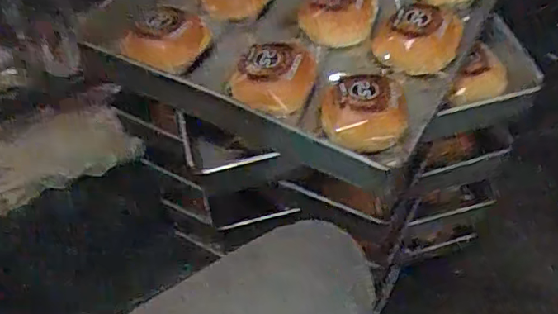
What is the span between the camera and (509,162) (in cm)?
72.5

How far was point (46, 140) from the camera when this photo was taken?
1.11 metres

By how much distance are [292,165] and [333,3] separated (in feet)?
0.64

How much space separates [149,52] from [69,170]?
1.852ft

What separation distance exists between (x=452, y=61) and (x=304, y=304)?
0.31m

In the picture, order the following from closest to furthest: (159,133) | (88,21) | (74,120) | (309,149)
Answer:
(309,149) < (88,21) < (159,133) < (74,120)

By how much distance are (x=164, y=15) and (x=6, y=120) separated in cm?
61.8

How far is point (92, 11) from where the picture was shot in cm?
64.9

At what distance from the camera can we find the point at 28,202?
3.967 ft

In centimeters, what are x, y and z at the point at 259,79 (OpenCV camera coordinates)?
(-2.0, -8.2, 58.4)

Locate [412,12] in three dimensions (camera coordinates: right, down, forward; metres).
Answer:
(0.151, -0.163, 0.614)

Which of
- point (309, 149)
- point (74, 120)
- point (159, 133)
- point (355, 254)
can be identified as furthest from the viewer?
point (74, 120)

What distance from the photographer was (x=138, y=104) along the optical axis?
0.70 m

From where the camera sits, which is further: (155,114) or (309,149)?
(155,114)

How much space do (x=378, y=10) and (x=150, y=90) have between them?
0.28 m

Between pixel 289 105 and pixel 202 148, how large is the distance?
13.5 centimetres

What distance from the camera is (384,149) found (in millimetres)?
558

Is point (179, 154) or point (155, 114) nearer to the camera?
point (155, 114)

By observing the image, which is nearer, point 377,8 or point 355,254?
point 355,254

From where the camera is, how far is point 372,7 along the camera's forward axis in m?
0.65

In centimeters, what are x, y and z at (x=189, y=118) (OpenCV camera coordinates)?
(-10.3, -4.4, 63.6)

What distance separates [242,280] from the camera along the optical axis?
47.9cm

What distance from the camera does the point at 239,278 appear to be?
0.48m
